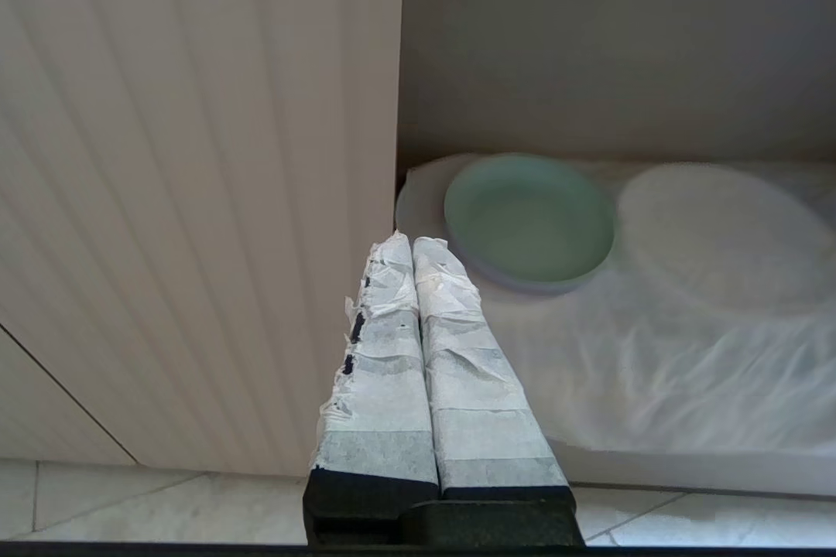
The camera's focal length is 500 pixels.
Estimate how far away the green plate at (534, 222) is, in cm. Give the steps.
Actual size: about 19.6 cm
Opposite edges: (444, 215), (614, 229)
Apparent size = sqrt((614 - 444)^2 + (229 - 215)^2) = 171 px
Depth = focal length * actual size / apparent size = 500 * 19.6 / 171 = 57.3 cm
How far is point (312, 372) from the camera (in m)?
0.547
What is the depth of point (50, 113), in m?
0.312
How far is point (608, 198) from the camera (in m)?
0.635
